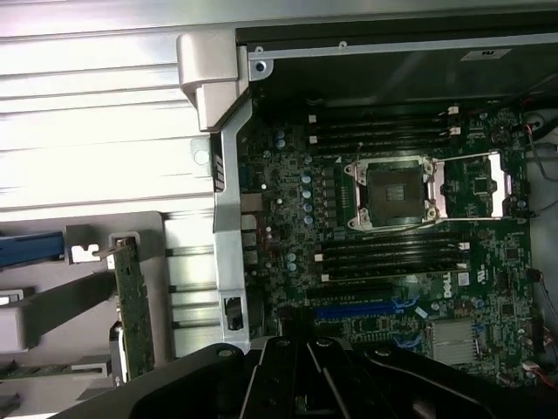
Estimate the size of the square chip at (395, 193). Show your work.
Actual span: about 5.7 cm
Edge pixels: (369, 194), (424, 192)
Span in the image = sqrt((424 - 369)^2 + (194 - 192)^2) = 55 px
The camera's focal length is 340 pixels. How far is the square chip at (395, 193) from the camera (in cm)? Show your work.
Depth = focal length * actual span / span in the image = 340 * 5.7 / 55 = 35.2 cm
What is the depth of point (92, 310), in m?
0.37
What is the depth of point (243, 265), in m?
0.20
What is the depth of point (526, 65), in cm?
27.0
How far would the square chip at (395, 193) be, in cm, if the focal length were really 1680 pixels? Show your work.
Depth = focal length * actual span / span in the image = 1680 * 5.7 / 55 = 174.1 cm
